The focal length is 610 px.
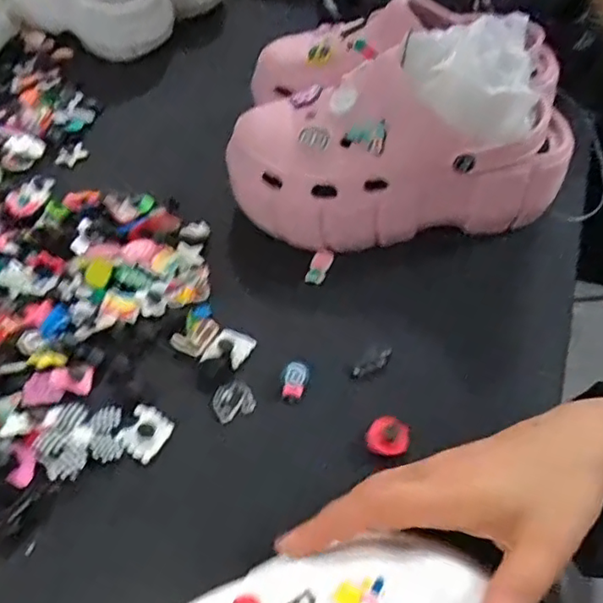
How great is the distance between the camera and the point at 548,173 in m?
0.450

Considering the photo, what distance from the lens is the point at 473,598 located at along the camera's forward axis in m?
0.249

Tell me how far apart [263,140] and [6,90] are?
14.50 inches

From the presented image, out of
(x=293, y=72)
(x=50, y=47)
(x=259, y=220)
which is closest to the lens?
(x=259, y=220)

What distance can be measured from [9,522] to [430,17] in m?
0.501

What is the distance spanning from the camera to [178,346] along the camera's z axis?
0.429m

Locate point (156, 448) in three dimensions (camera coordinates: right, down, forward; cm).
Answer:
(-9.2, 9.3, 38.4)

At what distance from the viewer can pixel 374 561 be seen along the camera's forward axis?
0.267m

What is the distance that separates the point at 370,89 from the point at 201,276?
18.4 cm

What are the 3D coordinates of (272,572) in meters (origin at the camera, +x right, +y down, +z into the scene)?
(-0.013, 0.123, 0.272)

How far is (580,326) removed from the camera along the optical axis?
107.7cm

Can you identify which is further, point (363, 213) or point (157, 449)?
point (363, 213)

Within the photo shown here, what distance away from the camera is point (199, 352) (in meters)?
0.428

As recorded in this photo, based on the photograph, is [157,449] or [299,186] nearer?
[157,449]

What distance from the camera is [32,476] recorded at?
0.379 m

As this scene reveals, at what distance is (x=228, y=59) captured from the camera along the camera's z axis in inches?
29.96

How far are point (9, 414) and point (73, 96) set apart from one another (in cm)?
36.6

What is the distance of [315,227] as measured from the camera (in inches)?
18.47

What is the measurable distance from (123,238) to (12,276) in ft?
0.288

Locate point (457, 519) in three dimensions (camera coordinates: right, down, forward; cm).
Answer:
(7.1, 9.9, 26.8)

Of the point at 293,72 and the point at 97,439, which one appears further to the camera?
the point at 293,72

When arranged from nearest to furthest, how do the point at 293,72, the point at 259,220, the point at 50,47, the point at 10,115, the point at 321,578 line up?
1. the point at 321,578
2. the point at 259,220
3. the point at 293,72
4. the point at 10,115
5. the point at 50,47

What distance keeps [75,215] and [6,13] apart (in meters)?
0.375
